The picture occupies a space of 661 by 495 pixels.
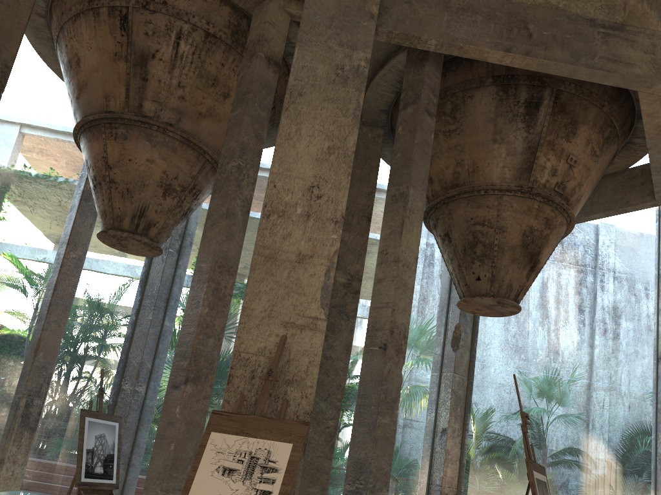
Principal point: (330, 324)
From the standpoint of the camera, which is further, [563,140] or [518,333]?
[518,333]

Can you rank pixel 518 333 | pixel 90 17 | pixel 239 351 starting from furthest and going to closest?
pixel 518 333 > pixel 90 17 > pixel 239 351

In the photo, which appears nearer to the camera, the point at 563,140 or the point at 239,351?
the point at 239,351

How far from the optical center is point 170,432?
527cm

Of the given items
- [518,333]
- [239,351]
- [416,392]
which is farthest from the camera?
[518,333]

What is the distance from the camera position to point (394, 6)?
19.3ft

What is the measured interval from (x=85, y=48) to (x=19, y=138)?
130 feet

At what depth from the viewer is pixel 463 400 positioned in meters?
9.81

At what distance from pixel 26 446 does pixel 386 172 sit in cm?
1861

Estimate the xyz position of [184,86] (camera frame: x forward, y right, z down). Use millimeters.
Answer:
(6708, -1721, -2819)

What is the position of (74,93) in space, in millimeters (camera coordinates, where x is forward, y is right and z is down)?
(7009, -3162, -2858)

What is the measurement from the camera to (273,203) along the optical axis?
431 centimetres

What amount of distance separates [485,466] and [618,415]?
12747mm

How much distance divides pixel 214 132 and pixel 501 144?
11.6 ft

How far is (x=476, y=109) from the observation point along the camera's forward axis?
6861mm

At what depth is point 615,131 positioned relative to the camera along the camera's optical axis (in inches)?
282

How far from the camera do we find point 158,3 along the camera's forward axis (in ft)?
21.0

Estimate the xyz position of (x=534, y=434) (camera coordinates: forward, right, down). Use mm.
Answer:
(43636, 15715, 8523)

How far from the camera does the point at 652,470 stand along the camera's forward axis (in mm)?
40517

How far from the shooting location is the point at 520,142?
6.76 meters

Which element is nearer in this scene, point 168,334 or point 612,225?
point 168,334

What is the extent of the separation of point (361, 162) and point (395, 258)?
3069 mm

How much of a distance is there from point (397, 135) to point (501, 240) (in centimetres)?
185
